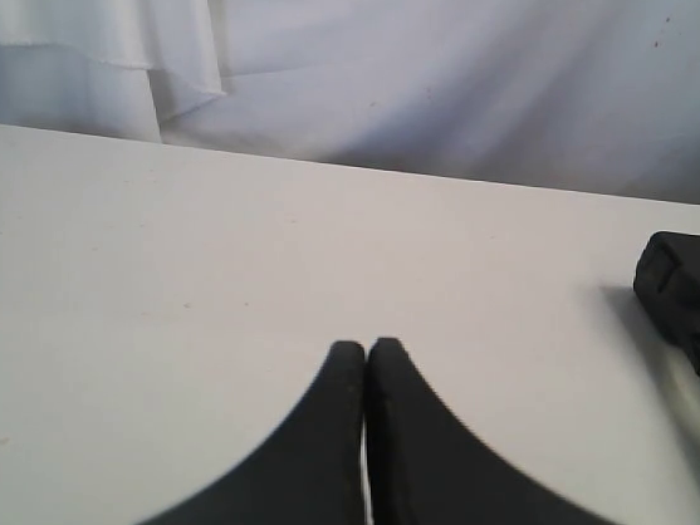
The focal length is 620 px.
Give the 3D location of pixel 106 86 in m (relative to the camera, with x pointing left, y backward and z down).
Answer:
(0.310, -0.793, -0.225)

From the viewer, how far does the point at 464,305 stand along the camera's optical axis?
485 millimetres

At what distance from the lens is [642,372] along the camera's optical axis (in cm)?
43.1

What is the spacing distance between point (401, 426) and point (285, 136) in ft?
2.698

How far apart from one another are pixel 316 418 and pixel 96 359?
0.362m

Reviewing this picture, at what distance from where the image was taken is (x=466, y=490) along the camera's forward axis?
0.067 meters

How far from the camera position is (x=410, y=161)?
0.872 meters

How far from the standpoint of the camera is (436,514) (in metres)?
0.061

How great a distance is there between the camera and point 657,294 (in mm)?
463

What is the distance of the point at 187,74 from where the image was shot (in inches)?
32.28

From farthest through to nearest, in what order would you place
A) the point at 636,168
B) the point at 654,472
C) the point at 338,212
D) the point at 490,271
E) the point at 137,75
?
the point at 636,168 → the point at 137,75 → the point at 338,212 → the point at 490,271 → the point at 654,472

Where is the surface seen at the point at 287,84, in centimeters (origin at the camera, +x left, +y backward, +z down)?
(8.6, -84.1, -24.3)

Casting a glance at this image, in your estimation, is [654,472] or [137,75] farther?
[137,75]

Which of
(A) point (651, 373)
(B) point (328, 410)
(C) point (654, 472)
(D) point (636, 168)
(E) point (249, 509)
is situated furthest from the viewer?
(D) point (636, 168)

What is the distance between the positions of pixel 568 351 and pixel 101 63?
65.1cm

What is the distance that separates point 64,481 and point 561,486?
0.867ft

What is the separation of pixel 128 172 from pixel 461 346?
40.4 cm

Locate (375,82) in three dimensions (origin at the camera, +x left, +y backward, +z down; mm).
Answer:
(-34, -823, -242)

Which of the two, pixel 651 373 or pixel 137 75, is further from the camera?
pixel 137 75

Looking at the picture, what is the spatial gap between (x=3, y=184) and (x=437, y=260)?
0.425 meters

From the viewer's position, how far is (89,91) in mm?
804

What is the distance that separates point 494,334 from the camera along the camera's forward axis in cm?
45.6

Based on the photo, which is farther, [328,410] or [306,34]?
[306,34]
